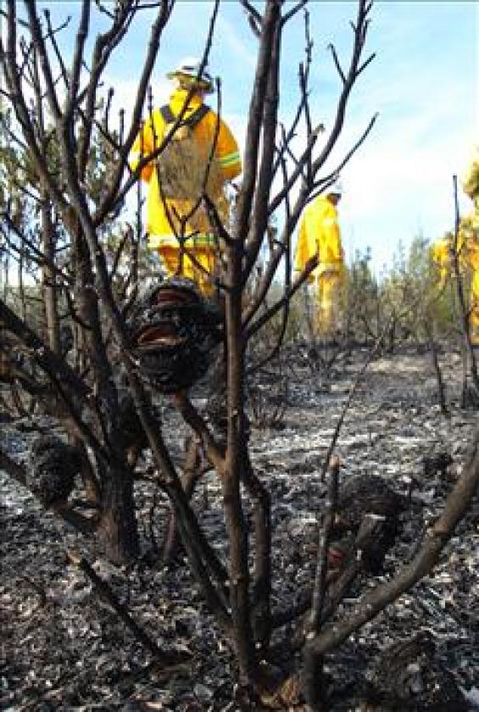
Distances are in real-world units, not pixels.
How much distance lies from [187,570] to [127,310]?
0.63 metres

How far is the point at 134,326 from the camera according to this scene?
1.16 m

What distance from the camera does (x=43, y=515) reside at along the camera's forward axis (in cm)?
236

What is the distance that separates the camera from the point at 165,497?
8.13ft

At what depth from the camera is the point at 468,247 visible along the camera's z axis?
20.4ft

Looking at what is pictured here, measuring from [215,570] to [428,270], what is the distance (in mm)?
6443

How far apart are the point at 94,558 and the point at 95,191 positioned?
225cm

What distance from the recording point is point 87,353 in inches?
77.6

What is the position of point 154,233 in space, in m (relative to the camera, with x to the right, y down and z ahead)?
(-0.60, -0.87, 5.68)

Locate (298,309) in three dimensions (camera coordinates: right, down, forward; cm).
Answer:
(59, -46, 793)

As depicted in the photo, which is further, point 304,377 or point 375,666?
point 304,377

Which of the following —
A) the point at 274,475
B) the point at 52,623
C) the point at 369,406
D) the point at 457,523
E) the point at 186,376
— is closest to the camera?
the point at 457,523

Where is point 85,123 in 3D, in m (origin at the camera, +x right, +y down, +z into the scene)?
(-0.33, -0.50, 1.71)

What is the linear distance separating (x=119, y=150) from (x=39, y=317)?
315 centimetres

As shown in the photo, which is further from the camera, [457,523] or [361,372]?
[361,372]

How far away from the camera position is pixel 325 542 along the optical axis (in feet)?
3.47

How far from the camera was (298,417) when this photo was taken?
427cm

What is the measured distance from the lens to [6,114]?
11.0 ft

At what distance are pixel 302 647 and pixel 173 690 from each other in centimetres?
29

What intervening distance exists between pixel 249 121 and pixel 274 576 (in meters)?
1.21

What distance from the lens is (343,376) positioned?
5938mm

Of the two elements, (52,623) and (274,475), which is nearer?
(52,623)

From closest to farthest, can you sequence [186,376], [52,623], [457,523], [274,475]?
[457,523] < [186,376] < [52,623] < [274,475]
